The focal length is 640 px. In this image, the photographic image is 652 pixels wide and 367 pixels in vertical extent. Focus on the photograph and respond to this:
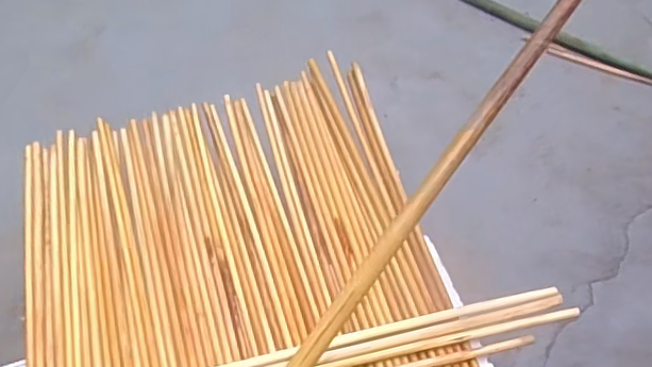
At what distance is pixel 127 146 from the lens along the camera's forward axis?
0.716 meters

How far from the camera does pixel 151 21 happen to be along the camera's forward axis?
47.37 inches

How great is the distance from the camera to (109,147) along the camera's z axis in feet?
2.342

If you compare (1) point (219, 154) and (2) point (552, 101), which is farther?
(2) point (552, 101)

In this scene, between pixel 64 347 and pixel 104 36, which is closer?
pixel 64 347

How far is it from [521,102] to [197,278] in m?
0.672

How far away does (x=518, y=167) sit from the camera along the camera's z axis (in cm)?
97.4

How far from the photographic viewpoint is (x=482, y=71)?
3.653ft

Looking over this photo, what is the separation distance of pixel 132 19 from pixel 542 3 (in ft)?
2.541

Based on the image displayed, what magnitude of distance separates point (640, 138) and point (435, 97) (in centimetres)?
35.6

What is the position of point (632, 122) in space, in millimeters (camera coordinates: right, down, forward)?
(520, -103, 1023)

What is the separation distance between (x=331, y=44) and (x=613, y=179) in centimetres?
53.3

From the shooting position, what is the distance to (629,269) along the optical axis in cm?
87.5

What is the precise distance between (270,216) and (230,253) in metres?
0.056

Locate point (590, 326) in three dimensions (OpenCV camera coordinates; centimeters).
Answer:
(36.4, 19.6, 82.4)

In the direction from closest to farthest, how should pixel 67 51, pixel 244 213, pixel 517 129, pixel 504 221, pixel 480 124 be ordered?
pixel 480 124, pixel 244 213, pixel 504 221, pixel 517 129, pixel 67 51

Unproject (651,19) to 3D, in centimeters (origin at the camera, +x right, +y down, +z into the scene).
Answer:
(64.8, -32.6, 120.1)

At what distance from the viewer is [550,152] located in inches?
38.92

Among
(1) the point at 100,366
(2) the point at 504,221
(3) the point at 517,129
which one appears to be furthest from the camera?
(3) the point at 517,129

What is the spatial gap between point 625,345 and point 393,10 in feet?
2.450

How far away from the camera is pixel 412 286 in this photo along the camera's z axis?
0.599 metres

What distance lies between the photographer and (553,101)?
105.8 cm

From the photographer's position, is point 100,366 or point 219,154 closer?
point 100,366
